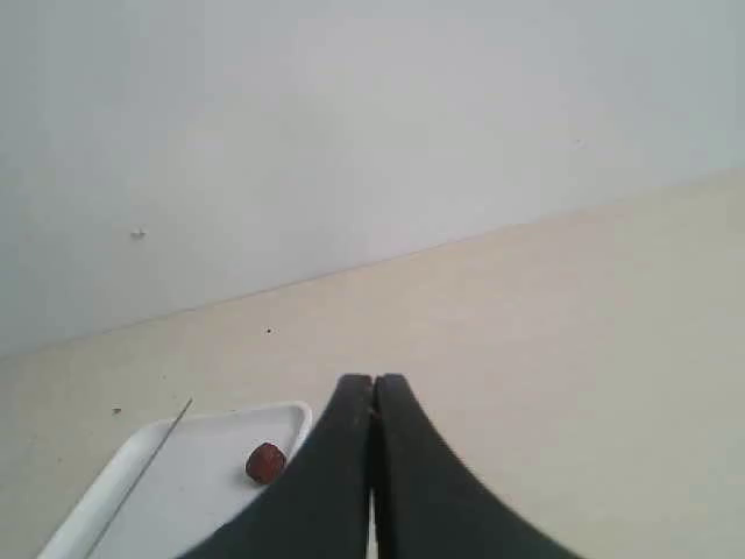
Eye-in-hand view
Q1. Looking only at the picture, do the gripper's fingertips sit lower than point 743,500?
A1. no

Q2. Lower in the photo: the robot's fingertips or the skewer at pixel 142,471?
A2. the skewer at pixel 142,471

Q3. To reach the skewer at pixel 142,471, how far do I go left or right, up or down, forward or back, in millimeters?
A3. 189 mm left; 268 mm down; 296 mm forward

